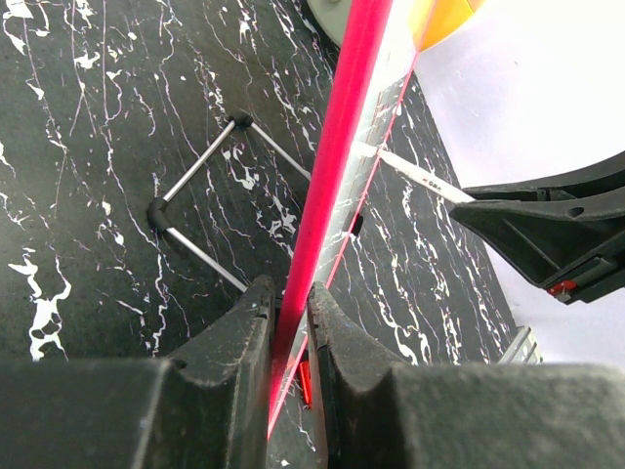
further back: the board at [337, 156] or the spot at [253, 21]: the spot at [253, 21]
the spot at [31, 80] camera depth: 10 in
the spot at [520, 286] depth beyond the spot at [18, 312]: 22 in
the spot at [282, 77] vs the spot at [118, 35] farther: the spot at [282, 77]
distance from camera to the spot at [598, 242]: 10 in
